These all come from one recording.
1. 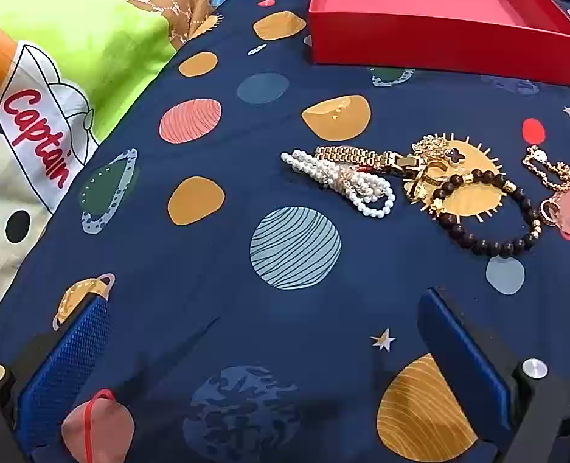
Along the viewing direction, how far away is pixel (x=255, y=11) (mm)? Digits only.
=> 359
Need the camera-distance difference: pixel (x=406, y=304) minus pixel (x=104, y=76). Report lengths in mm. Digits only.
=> -85
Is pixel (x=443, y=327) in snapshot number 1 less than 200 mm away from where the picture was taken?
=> yes
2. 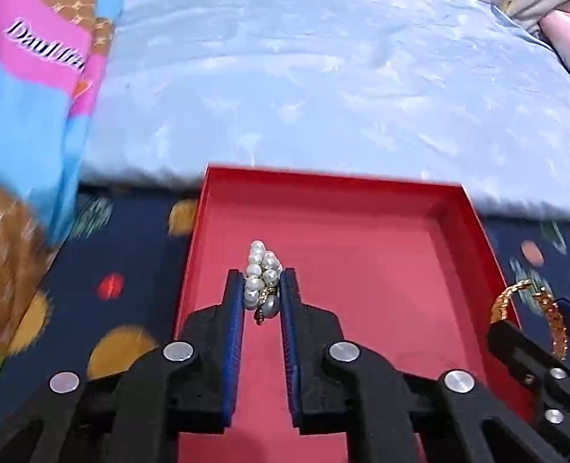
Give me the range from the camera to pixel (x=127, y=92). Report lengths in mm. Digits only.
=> 378
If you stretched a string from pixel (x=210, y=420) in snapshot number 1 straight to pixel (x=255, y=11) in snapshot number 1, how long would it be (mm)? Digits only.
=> 386
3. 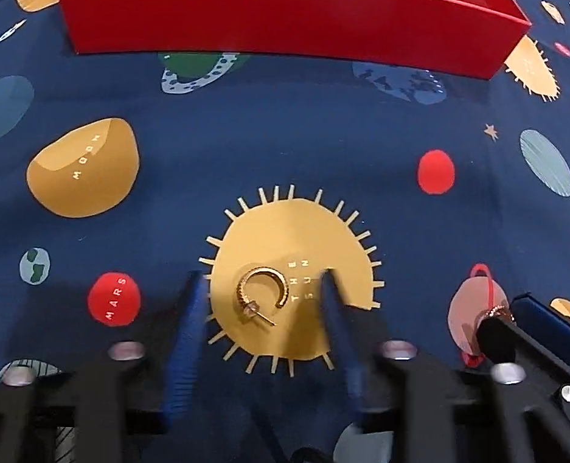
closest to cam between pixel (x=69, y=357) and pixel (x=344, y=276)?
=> pixel (x=69, y=357)
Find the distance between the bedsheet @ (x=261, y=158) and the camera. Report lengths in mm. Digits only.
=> 149
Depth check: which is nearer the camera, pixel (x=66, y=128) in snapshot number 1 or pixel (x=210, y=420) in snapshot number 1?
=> pixel (x=210, y=420) in snapshot number 1
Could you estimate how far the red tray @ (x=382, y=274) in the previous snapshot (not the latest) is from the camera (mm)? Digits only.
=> 316
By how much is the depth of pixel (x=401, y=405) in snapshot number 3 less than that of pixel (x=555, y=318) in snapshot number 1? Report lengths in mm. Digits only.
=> 88
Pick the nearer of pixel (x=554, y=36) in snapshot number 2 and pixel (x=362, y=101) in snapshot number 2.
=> pixel (x=362, y=101) in snapshot number 2
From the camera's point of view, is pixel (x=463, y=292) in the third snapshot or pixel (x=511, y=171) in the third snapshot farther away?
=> pixel (x=511, y=171) in the third snapshot
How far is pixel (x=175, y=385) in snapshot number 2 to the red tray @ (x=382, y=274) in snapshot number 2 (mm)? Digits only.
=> 267
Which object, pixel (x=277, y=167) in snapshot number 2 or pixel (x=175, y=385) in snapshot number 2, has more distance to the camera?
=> pixel (x=277, y=167) in snapshot number 2
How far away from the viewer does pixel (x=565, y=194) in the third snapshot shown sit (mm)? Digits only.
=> 174
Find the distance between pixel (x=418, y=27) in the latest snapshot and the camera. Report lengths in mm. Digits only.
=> 155
